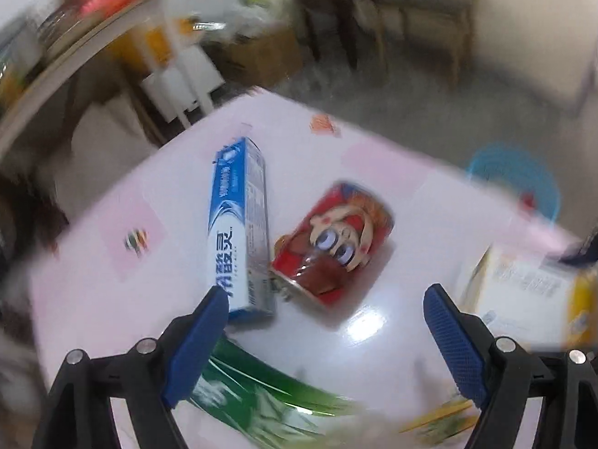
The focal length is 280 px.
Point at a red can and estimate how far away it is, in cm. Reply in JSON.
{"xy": [347, 227], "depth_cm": 20.0}
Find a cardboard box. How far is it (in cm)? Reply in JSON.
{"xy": [263, 61], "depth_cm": 121.9}
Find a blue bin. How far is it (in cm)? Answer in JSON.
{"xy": [499, 164], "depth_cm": 63.9}
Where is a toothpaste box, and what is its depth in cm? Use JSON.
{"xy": [237, 253], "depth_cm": 22.9}
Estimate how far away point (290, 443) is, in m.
0.12
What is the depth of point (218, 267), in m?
0.23
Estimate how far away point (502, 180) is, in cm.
67.1
